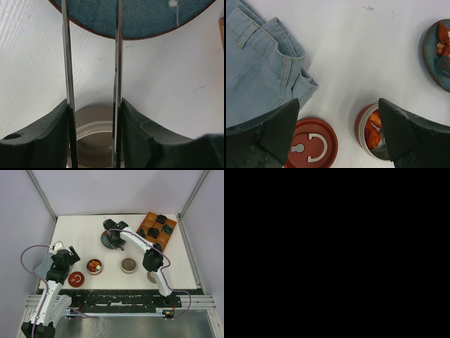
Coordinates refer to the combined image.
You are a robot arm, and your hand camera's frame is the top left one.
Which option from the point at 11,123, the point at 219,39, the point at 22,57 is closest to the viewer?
the point at 22,57

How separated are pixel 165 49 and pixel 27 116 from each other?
22.3 cm

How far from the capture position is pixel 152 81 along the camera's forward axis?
270 millimetres

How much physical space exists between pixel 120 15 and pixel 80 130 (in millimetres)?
150

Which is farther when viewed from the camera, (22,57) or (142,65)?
(142,65)

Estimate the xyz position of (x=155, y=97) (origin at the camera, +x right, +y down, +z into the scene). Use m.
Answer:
(0.066, 0.020, 0.287)

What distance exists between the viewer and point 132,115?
0.340 ft

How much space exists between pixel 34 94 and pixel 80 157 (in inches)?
5.26

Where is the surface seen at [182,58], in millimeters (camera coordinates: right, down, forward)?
(96, -35, 256)

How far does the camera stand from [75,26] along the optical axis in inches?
8.25

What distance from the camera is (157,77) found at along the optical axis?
10.51 inches

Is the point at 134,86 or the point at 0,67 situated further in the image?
the point at 134,86

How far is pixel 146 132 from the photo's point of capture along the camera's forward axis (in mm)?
79

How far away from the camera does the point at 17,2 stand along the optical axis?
0.185m

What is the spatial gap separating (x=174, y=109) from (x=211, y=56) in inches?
3.88

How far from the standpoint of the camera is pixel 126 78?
260mm

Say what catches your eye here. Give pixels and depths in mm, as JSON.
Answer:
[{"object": "dark blue plate", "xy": [88, 4], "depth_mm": 183}]

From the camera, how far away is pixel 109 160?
315mm
